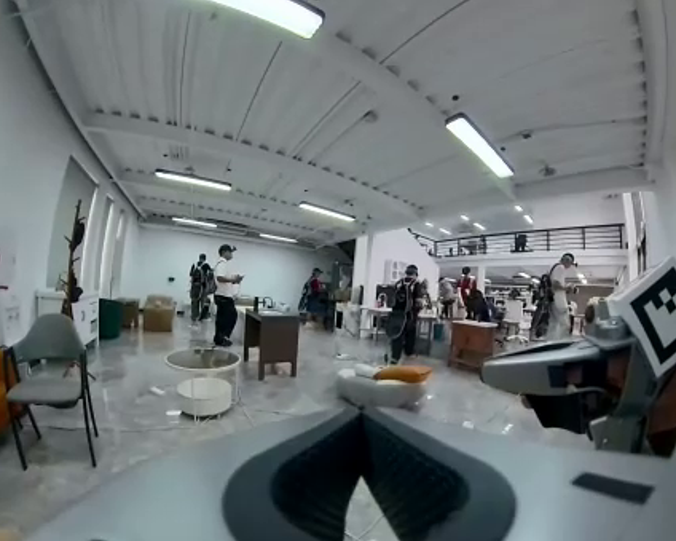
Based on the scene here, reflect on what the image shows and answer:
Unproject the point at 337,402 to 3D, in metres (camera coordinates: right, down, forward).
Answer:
(-0.022, 1.292, 2.147)

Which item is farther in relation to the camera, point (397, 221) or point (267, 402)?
point (397, 221)

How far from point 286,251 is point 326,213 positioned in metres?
2.268

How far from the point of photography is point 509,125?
1952mm

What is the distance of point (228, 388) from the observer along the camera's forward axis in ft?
6.027

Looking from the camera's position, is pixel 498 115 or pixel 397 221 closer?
pixel 498 115

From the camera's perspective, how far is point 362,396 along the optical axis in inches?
77.05

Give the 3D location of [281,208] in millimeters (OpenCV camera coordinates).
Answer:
(-1271, -1400, 5320)

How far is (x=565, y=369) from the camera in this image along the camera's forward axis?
0.431 feet

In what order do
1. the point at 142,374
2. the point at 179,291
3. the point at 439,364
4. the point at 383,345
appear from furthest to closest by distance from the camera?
the point at 179,291
the point at 383,345
the point at 439,364
the point at 142,374

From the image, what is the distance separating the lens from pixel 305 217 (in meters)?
5.906

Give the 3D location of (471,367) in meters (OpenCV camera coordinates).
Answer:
(2.126, 1.548, 3.325)

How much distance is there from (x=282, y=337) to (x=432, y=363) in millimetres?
2591

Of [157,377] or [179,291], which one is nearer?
[157,377]

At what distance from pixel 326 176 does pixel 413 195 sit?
165.1 cm

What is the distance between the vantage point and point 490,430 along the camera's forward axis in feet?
5.120

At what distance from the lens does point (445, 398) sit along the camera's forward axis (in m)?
2.284

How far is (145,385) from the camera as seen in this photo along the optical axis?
1922mm

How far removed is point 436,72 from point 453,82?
187 millimetres

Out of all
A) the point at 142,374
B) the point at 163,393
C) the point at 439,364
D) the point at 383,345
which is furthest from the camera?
the point at 383,345

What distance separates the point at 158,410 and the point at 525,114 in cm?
420.8

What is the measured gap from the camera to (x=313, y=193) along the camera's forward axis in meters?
4.621

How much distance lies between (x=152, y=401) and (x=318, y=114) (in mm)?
3204
